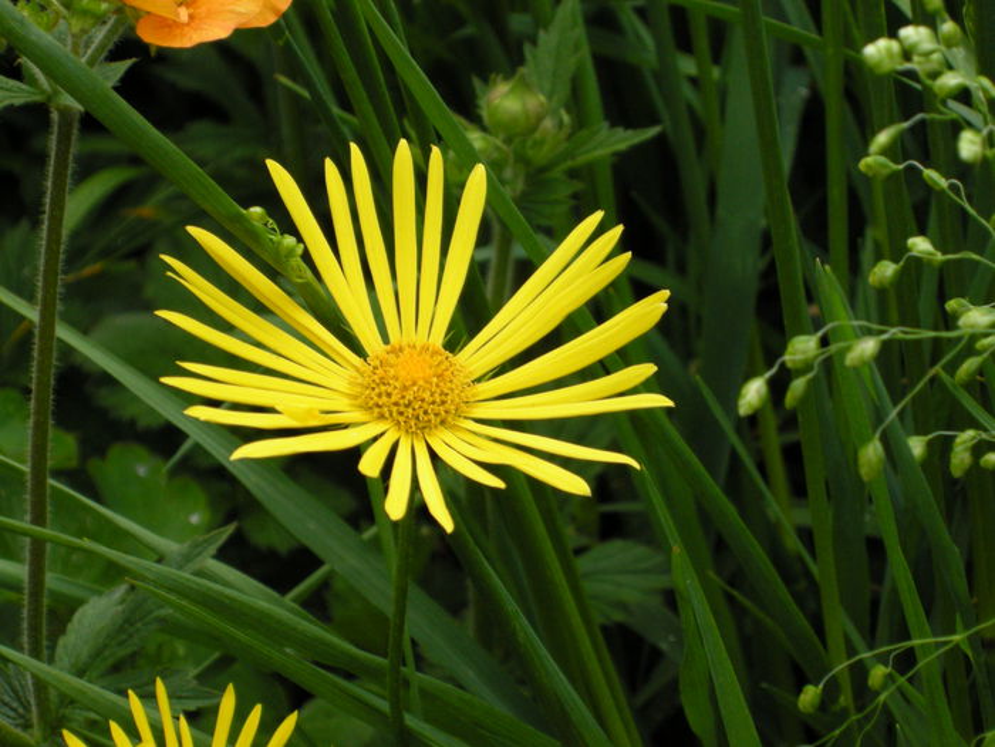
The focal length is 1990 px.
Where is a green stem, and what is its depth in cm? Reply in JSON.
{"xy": [46, 391], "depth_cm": 26.9}
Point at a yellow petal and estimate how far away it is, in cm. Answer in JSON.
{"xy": [566, 407], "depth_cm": 24.1}
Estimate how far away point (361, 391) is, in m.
0.26
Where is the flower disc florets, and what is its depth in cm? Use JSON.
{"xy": [414, 386], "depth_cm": 25.2}
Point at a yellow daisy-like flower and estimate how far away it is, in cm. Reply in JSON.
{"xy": [412, 342], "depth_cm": 27.0}
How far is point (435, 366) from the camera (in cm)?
26.1
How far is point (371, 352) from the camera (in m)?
0.27
